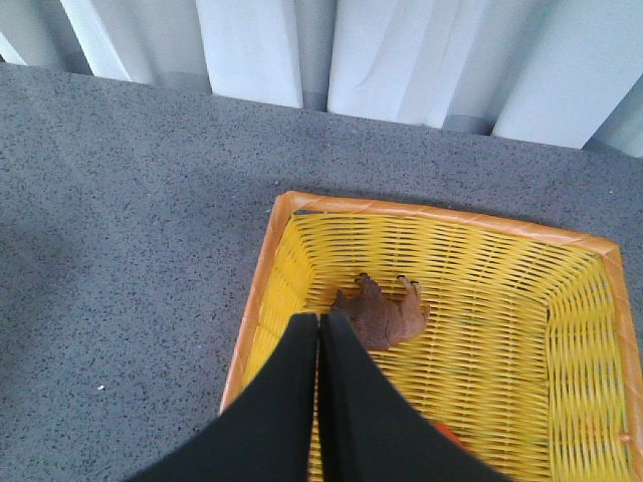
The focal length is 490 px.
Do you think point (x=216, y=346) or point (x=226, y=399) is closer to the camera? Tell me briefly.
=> Should be point (x=226, y=399).
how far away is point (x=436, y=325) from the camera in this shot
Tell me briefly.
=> 42.3 cm.
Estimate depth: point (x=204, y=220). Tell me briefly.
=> Estimated at 47.3 cm.
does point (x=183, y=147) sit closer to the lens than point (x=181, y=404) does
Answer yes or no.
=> No.
